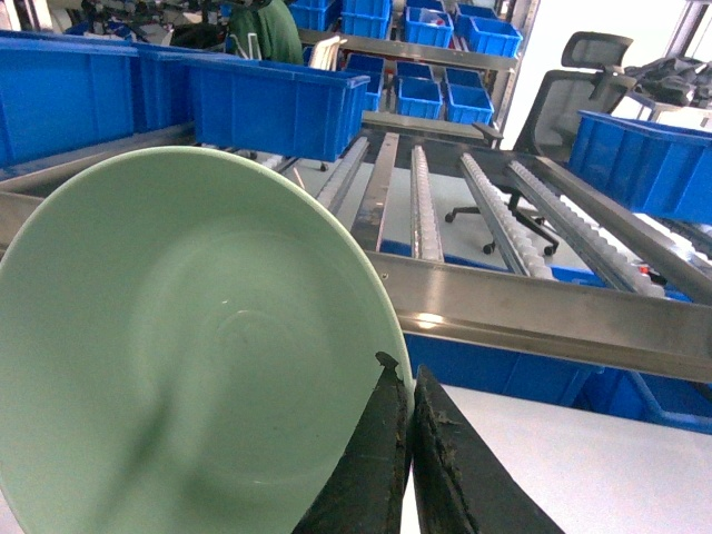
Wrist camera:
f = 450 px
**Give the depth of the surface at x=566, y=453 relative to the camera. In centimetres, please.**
53.4 cm

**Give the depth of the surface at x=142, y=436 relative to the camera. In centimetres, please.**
15.0 cm

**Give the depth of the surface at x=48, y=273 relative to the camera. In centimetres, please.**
12.7 cm

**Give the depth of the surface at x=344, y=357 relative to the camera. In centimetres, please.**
13.7 cm

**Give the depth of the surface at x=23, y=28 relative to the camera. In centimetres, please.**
108.7 cm

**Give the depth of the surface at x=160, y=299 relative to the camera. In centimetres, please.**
15.0 cm

